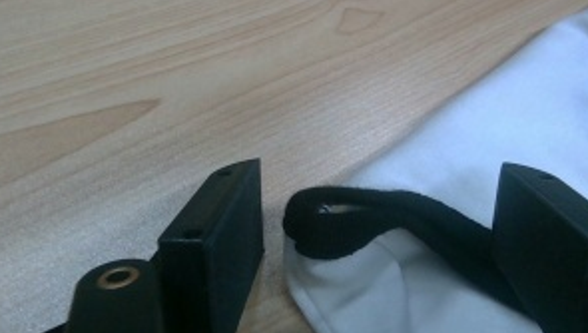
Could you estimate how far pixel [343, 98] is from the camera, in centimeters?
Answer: Approx. 13.3 cm
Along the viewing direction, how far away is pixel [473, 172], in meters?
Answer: Approx. 0.114 m
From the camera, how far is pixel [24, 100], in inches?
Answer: Approx. 4.8 in
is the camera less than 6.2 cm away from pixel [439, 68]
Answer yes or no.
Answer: No
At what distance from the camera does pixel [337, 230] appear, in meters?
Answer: Approx. 0.101 m
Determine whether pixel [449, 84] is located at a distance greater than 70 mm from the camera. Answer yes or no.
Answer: Yes
